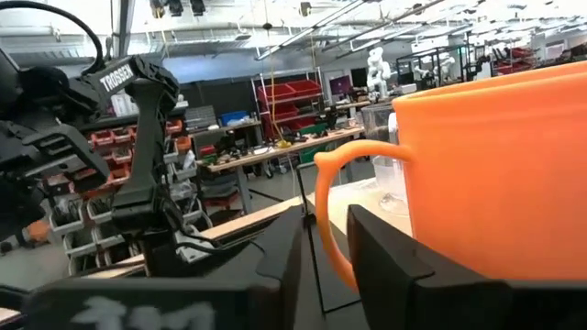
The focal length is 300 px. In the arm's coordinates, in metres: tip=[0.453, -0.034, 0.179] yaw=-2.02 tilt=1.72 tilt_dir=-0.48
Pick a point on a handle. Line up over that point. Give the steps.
Handle: pixel (331, 160)
Going straight down, the gripper lands at: (323, 215)
Error right in the picture ≈ 0.007 m
Error up in the picture ≈ 0.002 m
Picture right, in the arm's axes = (cos(yaw), sin(yaw)) = (cos(-2.02), sin(-2.02)) = (-0.434, -0.901)
Picture up, in the arm's axes = (-sin(yaw), cos(yaw)) = (0.901, -0.434)
Move = error right · picture right + error up · picture up = 0.007 · (-0.434, -0.901) + 0.002 · (0.901, -0.434) = (-0.001, -0.007) m
Goal = tip + move = (0.453, -0.034) + (-0.001, -0.007) = (0.452, -0.041) m
Length of the move = √((-0.001)² + (-0.007)²) = 0.007 m
Lined up before the move (within 0.02 m)? 0.007 < 0.02, so yes
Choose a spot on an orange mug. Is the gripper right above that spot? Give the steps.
Orange mug: pixel (492, 148)
Going straight down, the gripper lands at: (323, 215)
Error right in the picture ≈ 0.047 m
Error up in the picture ≈ -0.024 m (measured in the arm's xy plane; from this camera angle, the point appears above the landing spot)
Picture right, in the arm's axes = (cos(yaw), sin(yaw)) = (cos(-2.02), sin(-2.02)) = (-0.434, -0.901)
Picture up, in the arm's axes = (-sin(yaw), cos(yaw)) = (0.901, -0.434)
Move = error right · picture right + error up · picture up = 0.047 · (-0.434, -0.901) + (-0.024) · (0.901, -0.434) = (-0.042, -0.032) m
Goal = tip + move = (0.453, -0.034) + (-0.042, -0.032) = (0.411, -0.066) m
Length of the move = √((-0.042)² + (-0.032)²) = 0.053 m
Lined up (within 0.02 m)? 0.053 ≥ 0.02, so no
